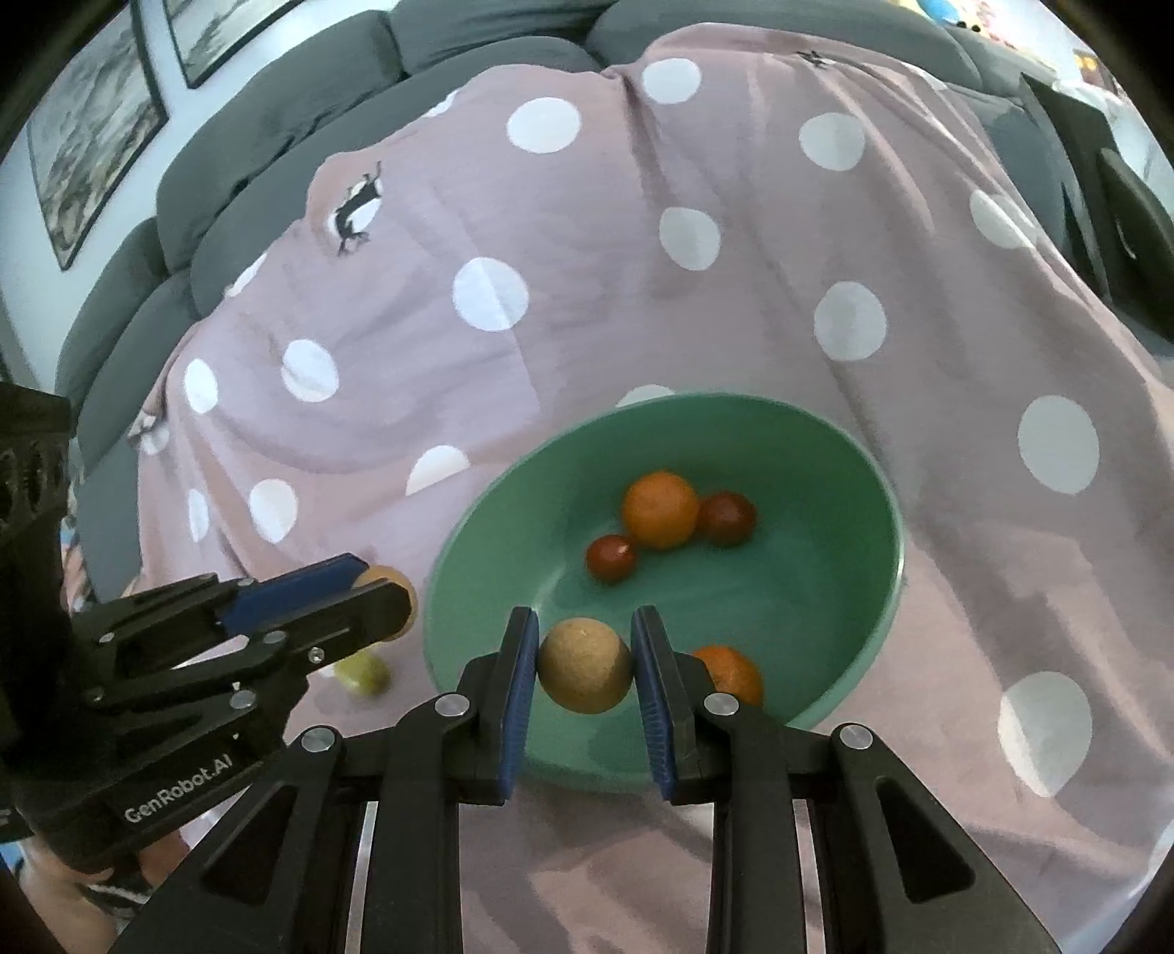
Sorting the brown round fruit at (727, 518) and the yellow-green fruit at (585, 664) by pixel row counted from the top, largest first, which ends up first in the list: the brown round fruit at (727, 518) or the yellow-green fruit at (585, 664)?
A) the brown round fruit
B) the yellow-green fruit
B)
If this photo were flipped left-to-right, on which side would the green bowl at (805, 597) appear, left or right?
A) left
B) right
A)
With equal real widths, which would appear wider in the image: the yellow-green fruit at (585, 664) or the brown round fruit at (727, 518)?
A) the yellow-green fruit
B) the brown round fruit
A)
